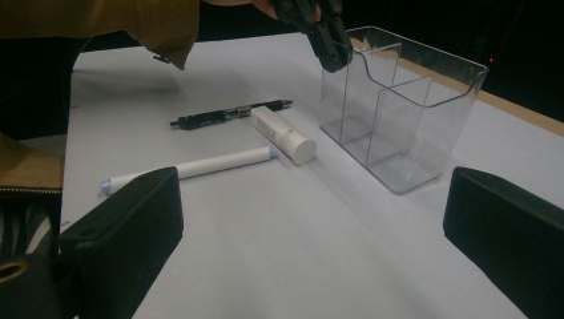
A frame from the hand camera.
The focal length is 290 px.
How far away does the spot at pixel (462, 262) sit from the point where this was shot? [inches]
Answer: 8in
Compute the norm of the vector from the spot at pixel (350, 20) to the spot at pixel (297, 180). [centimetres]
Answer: 131cm
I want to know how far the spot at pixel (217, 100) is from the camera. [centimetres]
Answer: 37cm
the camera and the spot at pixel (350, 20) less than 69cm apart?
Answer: no
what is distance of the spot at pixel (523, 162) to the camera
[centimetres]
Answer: 30cm
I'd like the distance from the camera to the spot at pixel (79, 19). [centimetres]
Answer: 30cm
